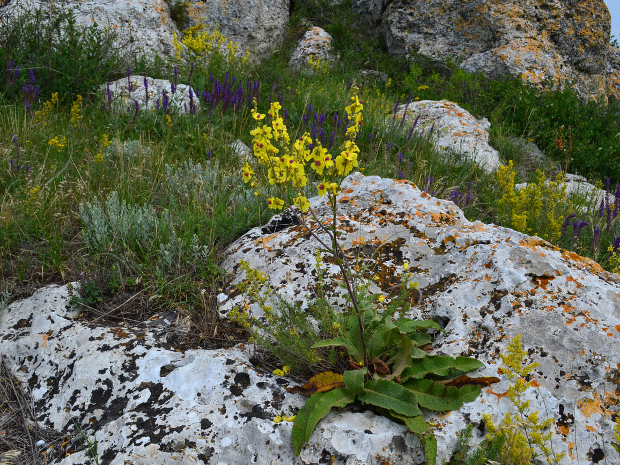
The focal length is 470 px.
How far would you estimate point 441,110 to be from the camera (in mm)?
6307

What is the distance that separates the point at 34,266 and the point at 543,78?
24.9 feet

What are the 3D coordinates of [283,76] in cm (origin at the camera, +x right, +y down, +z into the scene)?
(-41, -241, 731)

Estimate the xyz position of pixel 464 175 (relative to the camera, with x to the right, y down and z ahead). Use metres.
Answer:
(1.59, -0.59, 4.87)

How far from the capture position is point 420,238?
8.90 feet

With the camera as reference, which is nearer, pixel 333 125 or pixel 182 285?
pixel 182 285

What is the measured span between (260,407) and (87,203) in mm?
1925

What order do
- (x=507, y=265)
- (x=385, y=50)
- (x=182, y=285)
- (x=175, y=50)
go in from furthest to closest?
(x=385, y=50)
(x=175, y=50)
(x=182, y=285)
(x=507, y=265)

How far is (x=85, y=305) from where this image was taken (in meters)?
2.53

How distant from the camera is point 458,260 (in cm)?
250

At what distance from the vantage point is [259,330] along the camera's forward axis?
2341 millimetres

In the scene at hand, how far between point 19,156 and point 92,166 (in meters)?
0.56

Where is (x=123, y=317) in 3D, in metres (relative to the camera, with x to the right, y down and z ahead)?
(-0.99, 0.45, 2.52)

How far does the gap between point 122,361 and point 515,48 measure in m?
7.78

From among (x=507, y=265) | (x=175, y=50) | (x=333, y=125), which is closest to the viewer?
(x=507, y=265)

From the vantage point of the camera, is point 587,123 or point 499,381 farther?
point 587,123

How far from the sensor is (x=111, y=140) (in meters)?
4.55

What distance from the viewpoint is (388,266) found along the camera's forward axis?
8.44 feet

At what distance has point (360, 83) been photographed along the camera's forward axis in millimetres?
7465

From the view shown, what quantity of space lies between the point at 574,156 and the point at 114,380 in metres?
6.14

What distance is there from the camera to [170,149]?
14.8 feet

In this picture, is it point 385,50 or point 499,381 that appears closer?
point 499,381

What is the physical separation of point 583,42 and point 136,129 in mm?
7568
